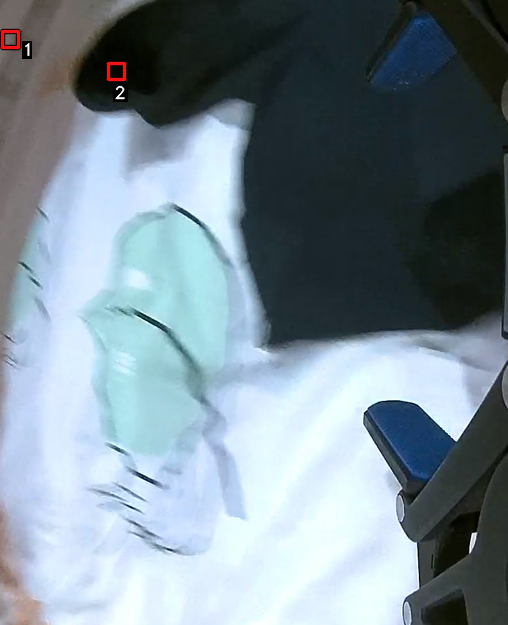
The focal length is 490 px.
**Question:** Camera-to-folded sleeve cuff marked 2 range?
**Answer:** Roughly 0.423 m

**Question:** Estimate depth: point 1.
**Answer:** Roughly 0.895 m

